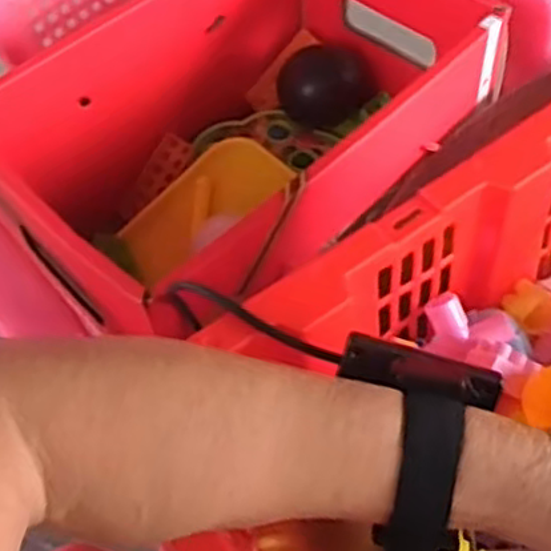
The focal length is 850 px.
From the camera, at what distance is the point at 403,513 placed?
0.348 meters

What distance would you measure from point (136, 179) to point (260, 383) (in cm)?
46.6

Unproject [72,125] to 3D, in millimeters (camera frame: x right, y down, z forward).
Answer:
(-163, -121, 680)

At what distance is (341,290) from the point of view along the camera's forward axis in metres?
0.402

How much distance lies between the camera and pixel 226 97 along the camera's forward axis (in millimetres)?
809

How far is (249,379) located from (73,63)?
0.416 meters

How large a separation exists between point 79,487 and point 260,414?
6.9cm

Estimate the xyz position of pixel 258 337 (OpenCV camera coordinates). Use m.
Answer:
(-0.008, 0.028, 0.394)

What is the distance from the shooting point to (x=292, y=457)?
12.25 inches

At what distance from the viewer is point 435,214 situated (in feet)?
1.374

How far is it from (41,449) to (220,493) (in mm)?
65

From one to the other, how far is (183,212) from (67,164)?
0.104 metres

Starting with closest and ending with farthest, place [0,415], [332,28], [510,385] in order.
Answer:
1. [0,415]
2. [510,385]
3. [332,28]

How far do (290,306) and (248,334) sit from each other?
0.079ft

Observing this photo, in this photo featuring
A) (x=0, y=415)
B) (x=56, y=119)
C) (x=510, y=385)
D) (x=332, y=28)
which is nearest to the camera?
(x=0, y=415)

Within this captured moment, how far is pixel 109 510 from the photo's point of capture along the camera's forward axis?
0.306m

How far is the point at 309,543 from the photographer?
1.447 feet

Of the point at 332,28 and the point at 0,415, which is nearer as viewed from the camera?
the point at 0,415

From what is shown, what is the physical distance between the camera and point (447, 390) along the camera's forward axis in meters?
0.343

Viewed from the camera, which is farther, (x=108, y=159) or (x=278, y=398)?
(x=108, y=159)

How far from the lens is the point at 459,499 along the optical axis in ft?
1.044

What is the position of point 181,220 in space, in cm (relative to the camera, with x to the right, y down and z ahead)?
(-8.0, -4.7, 72.4)

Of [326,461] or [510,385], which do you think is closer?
[326,461]
